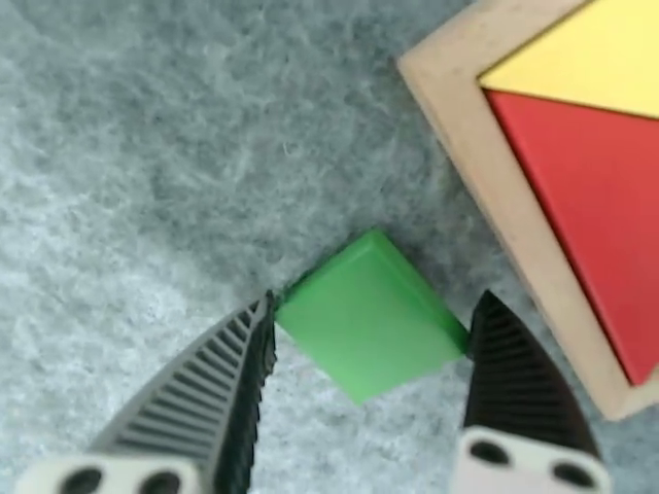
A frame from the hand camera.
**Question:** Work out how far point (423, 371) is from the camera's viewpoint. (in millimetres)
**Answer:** 120mm

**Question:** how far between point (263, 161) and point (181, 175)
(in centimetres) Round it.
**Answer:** 2cm

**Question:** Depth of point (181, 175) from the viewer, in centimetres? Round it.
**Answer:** 10cm

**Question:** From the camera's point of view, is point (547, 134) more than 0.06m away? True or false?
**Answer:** True

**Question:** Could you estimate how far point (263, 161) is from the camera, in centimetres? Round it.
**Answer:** 10cm

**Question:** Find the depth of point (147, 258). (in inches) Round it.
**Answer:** 5in

